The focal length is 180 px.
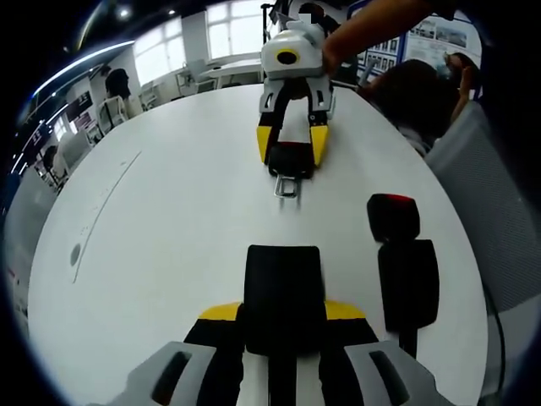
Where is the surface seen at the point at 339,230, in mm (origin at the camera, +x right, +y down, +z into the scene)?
(57, 14, 161)

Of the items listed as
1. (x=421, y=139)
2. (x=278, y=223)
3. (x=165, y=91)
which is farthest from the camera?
(x=165, y=91)

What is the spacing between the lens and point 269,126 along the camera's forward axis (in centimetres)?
20.4

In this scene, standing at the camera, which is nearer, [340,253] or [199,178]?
[340,253]

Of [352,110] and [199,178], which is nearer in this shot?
[199,178]

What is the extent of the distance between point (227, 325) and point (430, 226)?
0.742 feet

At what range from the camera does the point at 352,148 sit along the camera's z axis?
0.799 feet

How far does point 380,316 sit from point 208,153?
0.963ft

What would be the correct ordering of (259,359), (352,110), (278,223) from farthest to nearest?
(352,110) → (278,223) → (259,359)

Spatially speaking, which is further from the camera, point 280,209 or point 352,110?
point 352,110

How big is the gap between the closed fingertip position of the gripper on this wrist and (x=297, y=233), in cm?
6.4

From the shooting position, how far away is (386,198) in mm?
147

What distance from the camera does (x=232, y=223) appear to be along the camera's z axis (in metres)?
0.170

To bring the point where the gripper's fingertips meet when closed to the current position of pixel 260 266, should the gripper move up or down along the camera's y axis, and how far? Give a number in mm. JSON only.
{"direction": "up", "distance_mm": 27}

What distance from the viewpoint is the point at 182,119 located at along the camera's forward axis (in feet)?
1.209

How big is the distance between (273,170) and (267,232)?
2.83 inches

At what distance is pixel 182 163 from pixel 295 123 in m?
0.206

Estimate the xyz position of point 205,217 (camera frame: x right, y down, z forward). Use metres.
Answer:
(-0.075, 0.002, 0.175)

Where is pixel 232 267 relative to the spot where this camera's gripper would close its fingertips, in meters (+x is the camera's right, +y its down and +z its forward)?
(-0.043, -0.015, 0.028)

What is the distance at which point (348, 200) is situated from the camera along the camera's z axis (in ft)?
0.599

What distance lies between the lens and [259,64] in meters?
1.249

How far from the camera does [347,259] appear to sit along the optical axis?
144mm

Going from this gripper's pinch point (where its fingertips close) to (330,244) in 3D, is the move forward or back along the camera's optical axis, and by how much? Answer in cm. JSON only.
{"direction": "forward", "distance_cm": 3.7}

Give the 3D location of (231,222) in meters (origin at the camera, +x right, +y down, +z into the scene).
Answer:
(-0.046, 0.006, 0.171)

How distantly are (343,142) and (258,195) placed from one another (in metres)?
0.169

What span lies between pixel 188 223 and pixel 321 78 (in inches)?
9.63

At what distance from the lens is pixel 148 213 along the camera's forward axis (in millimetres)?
183
